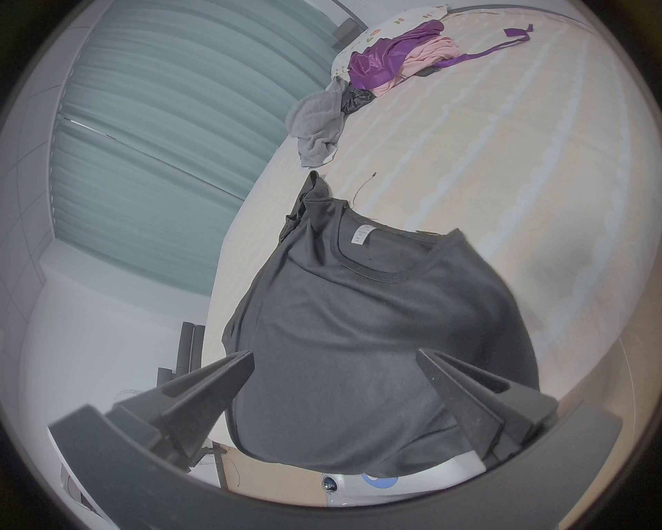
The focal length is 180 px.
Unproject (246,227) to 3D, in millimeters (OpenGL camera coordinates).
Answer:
(-400, 177, -788)

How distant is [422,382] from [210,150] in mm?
1784

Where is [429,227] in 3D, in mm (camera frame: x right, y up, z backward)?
(97, 37, -160)

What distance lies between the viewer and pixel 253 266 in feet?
1.63

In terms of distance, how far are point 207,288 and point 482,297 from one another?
9.230 feet

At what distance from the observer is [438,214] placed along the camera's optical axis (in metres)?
0.16

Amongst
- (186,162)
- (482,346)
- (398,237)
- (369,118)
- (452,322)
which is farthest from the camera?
(186,162)

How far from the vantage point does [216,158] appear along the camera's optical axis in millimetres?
1191

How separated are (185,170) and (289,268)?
164.5cm

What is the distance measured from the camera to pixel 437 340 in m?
0.12

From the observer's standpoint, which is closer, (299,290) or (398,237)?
(398,237)

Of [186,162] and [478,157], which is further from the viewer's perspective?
[186,162]

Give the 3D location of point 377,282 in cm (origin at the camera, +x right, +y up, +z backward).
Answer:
(4.9, -1.7, -18.3)

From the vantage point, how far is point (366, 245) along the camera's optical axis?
0.21 meters

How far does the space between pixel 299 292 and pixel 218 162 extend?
1580 mm

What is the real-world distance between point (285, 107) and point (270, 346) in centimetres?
159.5

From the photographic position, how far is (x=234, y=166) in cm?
129.2

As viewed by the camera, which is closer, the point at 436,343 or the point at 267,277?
the point at 436,343

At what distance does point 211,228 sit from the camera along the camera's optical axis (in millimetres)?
1615

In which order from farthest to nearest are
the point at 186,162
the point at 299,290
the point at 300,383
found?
the point at 186,162 → the point at 299,290 → the point at 300,383

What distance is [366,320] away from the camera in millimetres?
175

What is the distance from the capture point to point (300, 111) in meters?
0.37

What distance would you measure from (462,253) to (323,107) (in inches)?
18.83
